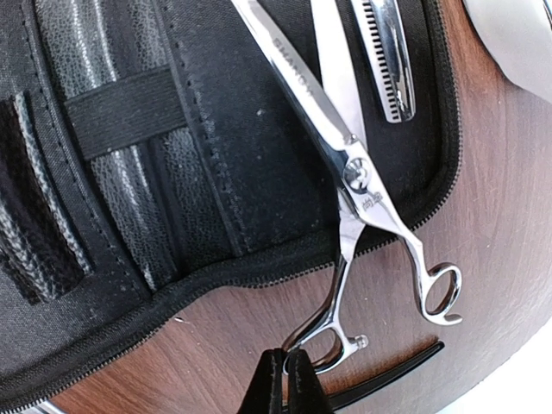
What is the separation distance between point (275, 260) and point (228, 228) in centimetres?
1.7

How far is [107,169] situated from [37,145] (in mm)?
21

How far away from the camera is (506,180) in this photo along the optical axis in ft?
0.405

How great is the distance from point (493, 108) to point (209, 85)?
0.399 feet

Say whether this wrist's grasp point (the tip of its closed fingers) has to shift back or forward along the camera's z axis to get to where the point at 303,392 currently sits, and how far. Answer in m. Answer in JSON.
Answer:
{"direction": "back", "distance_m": 0.028}

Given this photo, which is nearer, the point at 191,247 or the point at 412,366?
the point at 191,247

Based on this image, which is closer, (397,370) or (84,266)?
(84,266)

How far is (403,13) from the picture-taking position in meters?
0.073

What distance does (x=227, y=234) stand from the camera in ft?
0.290

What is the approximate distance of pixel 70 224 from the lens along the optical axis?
0.065 m

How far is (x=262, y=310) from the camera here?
0.112 m

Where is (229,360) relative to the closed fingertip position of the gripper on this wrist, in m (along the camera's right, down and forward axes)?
(-0.025, 0.016, 0.027)

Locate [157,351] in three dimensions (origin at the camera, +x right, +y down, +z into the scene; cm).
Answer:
(-5.3, 6.3, 10.8)

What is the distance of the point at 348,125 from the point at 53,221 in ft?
0.268

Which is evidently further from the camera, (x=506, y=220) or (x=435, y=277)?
(x=506, y=220)

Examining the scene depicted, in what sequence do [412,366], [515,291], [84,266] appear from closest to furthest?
[84,266], [412,366], [515,291]

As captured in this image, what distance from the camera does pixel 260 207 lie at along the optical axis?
87mm

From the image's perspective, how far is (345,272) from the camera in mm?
83

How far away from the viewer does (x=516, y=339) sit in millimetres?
231

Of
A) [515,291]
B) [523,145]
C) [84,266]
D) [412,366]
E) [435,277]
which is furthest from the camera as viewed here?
[515,291]

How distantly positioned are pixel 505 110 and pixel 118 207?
0.537 ft

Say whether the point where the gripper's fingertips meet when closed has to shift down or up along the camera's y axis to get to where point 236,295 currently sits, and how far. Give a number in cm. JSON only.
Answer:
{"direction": "up", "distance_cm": 2.1}

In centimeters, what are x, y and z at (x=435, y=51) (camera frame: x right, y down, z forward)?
(5.3, -5.2, 8.0)

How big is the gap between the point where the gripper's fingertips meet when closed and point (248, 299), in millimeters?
28

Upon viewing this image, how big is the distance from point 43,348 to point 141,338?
0.112ft

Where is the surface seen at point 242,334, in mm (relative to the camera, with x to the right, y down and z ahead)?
(-16, 54, 115)

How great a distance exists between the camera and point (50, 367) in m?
0.061
